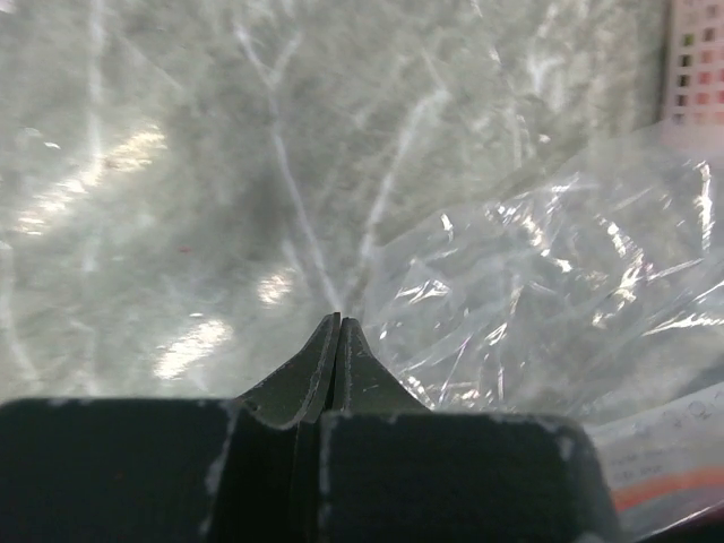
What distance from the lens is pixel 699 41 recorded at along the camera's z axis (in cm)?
24.0

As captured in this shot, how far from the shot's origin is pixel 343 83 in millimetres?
210

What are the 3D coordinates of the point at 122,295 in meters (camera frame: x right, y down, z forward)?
(-0.110, 0.010, 0.204)

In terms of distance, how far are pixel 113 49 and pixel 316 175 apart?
98 millimetres

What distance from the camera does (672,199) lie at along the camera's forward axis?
298mm

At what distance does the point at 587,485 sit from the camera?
30mm

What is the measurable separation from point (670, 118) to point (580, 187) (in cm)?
7.0

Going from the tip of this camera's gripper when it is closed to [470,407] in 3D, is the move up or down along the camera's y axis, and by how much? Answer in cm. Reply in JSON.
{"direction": "down", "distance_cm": 7.1}

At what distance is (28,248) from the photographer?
0.613 feet

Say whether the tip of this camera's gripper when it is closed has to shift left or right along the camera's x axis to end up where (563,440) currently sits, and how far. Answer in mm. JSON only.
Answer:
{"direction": "right", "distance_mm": 21}

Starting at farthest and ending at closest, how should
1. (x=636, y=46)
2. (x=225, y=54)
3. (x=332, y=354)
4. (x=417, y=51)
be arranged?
(x=636, y=46), (x=417, y=51), (x=225, y=54), (x=332, y=354)

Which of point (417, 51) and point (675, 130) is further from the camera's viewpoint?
point (675, 130)

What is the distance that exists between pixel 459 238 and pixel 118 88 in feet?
0.598

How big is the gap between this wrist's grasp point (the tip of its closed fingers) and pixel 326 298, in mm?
89

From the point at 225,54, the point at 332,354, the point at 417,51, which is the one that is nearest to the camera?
the point at 332,354

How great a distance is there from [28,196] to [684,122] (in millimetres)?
341

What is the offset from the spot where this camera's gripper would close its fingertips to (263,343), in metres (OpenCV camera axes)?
(-0.045, 0.018, 0.083)

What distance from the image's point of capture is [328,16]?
0.658 ft

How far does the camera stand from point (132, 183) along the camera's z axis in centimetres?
19.3

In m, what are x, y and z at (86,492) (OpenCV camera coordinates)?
(-0.019, 0.015, 0.030)

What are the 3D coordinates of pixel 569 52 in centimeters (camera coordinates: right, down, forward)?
(11.7, -12.4, 24.5)

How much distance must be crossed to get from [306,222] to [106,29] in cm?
11.4

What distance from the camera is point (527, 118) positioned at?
247mm

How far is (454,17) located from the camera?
0.219 meters

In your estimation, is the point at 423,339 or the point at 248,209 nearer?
the point at 248,209

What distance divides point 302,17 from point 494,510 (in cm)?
21.6
